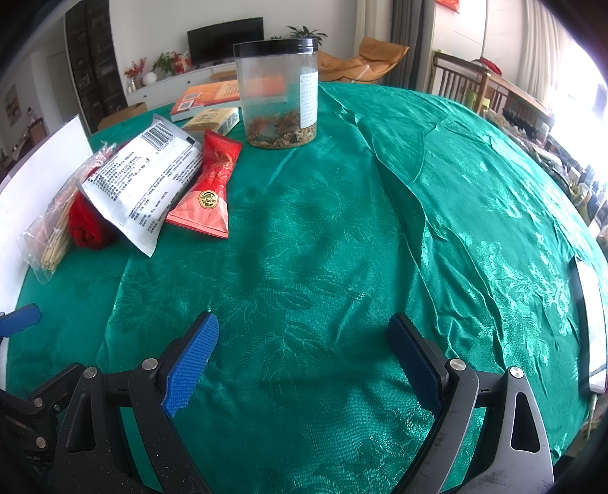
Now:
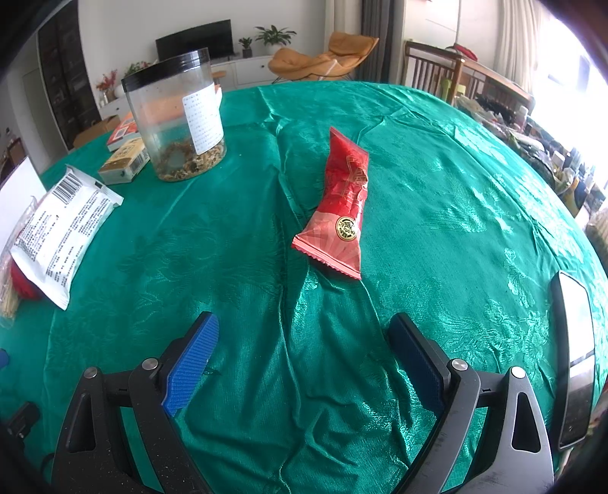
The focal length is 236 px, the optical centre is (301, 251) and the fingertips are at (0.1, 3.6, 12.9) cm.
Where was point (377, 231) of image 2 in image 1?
[455, 206]
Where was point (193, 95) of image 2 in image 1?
[308, 75]
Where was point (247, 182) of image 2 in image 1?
[350, 157]
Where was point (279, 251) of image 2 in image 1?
[394, 210]
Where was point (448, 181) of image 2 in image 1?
[492, 180]
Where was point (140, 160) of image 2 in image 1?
[225, 127]
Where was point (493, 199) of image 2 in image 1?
[525, 198]
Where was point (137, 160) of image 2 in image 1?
[223, 126]
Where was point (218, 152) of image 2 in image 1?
[313, 131]
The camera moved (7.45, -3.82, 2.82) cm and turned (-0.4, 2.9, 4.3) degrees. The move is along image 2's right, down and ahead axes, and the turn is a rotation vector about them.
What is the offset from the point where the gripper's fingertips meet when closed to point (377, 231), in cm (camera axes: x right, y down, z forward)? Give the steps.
In image 1: (455, 206)
Lens distortion: too large to triangulate
Depth by eye ≈ 15.4 cm
Right of the camera ≈ 5.2 cm
Down from the camera ≈ -1.4 cm
From the fingertips = (right, down, depth) − fingertips = (5.2, -1.4, 15.4) − (0.1, 3.6, 12.9) = (5.1, -5.0, 2.5) cm
Is that point where the fingertips would close? no
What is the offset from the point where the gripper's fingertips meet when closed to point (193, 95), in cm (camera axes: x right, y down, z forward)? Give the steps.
In image 1: (308, 75)
Lens distortion: too large to triangulate
Depth by eye ≈ 14.9 cm
Right of the camera ≈ -8.9 cm
Down from the camera ≈ -13.1 cm
From the fingertips = (right, down, depth) − fingertips = (-8.9, -13.1, 14.9) − (0.1, 3.6, 12.9) = (-9.0, -16.7, 2.0) cm
Is that point where the fingertips would close? no
